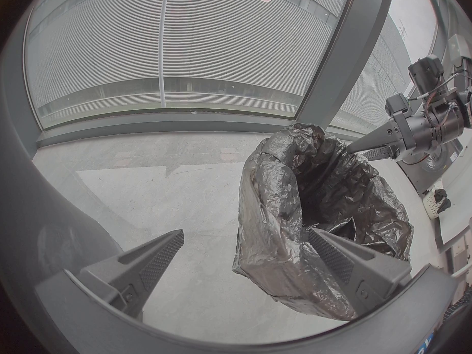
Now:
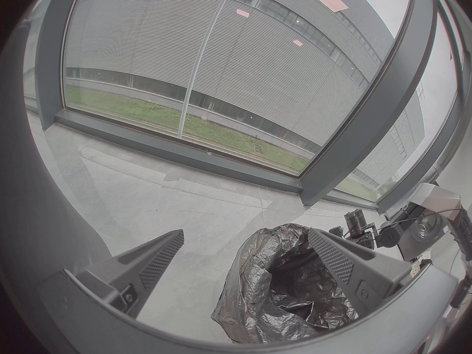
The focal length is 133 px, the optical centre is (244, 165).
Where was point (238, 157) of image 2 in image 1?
[226, 109]
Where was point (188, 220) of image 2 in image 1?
[187, 180]
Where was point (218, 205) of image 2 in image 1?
[216, 158]
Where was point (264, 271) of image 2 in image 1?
[283, 165]
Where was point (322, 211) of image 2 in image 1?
hidden
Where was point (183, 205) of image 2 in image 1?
[180, 167]
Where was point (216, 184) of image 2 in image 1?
[210, 140]
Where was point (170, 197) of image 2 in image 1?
[164, 163]
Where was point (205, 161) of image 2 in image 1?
[191, 120]
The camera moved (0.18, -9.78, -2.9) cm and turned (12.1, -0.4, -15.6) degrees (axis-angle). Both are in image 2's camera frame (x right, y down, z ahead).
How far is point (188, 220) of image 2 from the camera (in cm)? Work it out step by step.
Same point in image 1: (187, 180)
Lens distortion: too large to triangulate
Estimated depth ≈ 36.7 cm
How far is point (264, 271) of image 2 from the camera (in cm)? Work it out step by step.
Same point in image 1: (283, 165)
Lens distortion: too large to triangulate
Estimated depth ≈ 13.3 cm
